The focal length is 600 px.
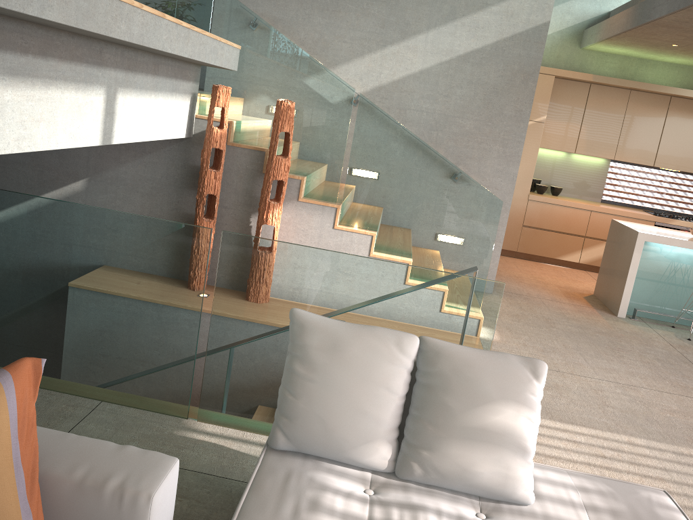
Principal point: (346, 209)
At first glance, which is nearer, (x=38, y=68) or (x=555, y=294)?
(x=38, y=68)

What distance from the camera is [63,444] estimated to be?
1693 mm

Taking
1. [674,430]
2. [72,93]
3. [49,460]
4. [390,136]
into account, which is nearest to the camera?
[49,460]

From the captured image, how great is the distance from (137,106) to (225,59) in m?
0.88

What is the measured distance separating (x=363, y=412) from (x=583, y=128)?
6.98m

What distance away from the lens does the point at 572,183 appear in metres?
8.56

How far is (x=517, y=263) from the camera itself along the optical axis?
7881 millimetres

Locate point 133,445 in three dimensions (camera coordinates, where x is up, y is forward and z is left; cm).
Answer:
(-106, 270, 96)

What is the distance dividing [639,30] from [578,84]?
1559 mm

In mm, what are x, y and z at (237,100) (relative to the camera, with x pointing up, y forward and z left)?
(885, 4849, 886)

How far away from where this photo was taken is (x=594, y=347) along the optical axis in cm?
508

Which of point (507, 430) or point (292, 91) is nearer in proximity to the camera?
point (507, 430)

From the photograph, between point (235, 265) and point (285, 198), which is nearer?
point (235, 265)

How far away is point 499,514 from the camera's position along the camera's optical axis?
6.65 ft

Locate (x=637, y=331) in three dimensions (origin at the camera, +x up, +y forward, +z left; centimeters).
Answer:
(-117, 574, -279)

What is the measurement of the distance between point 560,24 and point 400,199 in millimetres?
4911

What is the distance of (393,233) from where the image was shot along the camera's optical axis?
4.88m

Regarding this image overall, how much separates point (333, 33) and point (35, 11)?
4087mm

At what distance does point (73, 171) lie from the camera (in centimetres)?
499

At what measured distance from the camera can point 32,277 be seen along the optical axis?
2943 mm

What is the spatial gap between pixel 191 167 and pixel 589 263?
18.6 ft

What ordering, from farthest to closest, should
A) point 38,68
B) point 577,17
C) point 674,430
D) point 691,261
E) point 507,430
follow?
point 577,17
point 691,261
point 674,430
point 38,68
point 507,430

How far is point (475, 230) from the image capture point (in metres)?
4.81
